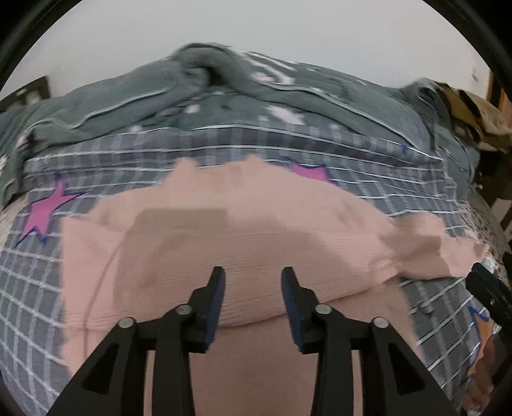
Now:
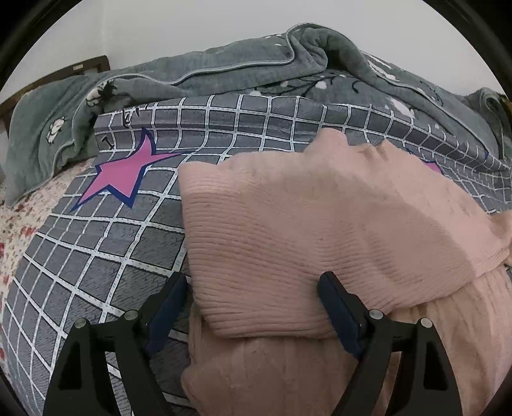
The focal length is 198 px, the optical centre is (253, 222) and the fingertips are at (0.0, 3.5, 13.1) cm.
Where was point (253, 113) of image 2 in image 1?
[126, 152]
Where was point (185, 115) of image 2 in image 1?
[81, 159]
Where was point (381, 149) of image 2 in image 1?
[237, 167]
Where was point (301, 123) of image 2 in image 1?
[168, 152]
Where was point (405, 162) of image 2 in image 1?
[265, 176]
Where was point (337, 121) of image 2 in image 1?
[201, 144]
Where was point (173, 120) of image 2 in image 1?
[74, 165]
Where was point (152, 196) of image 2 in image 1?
[54, 238]
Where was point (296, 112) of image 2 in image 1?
[162, 144]
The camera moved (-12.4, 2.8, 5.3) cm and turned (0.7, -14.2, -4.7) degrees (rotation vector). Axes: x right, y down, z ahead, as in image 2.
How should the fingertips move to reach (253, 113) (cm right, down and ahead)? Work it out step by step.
In image 1: (126, 152)
Lens distortion: too large to triangulate
Depth by eye ≈ 24.8 cm
Right of the camera ≈ 0.1 cm
Down from the camera ≈ -15.4 cm
From the fingertips = (right, down, depth) - fingertips = (0.1, -15.4, 24.8) - (0.0, 3.5, 13.1) = (0.1, -18.9, 11.7) cm
Between the fingers? no
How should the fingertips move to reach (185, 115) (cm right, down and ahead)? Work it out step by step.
In image 1: (81, 159)
Lens distortion: too large to triangulate
Depth by eye ≈ 24.3 cm
Right of the camera ≈ -9.8 cm
Down from the camera ≈ -15.5 cm
From the fingertips = (right, down, depth) - fingertips = (-9.8, -15.5, 24.3) - (0.0, 3.5, 13.1) = (-9.8, -19.0, 11.2) cm
Between the fingers? no
